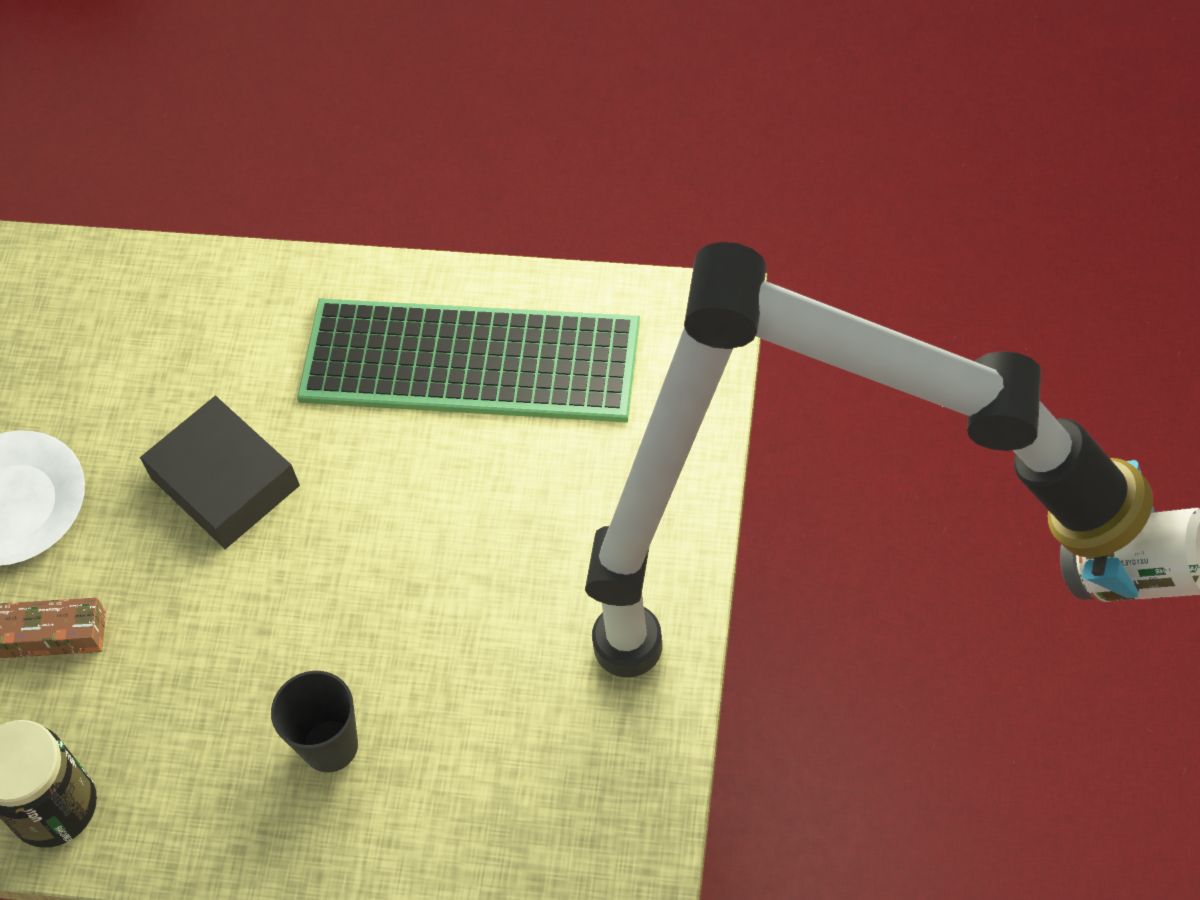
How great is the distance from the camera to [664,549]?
6.661ft

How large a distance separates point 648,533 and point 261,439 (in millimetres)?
535

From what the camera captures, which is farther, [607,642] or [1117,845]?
[1117,845]

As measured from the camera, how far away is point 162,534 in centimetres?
207.8

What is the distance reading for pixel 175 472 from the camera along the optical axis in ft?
6.761

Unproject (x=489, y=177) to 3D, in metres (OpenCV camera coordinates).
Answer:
(-0.183, -0.452, 3.300)

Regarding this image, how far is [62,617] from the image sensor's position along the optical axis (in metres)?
1.998

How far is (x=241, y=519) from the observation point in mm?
2050

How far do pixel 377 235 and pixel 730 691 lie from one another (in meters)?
0.988

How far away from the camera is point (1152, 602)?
2837 mm

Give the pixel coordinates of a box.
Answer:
[220,471]

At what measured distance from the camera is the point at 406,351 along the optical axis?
7.074 feet

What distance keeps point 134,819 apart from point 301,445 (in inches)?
17.07

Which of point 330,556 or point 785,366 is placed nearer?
point 330,556

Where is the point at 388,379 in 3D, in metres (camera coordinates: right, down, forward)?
(-0.227, -0.076, 2.139)

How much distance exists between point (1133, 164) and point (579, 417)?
148.9cm

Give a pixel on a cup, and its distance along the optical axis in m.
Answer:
(317, 719), 1.947 m

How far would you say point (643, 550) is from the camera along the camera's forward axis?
1.755 m

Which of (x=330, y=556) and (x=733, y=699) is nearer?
(x=330, y=556)
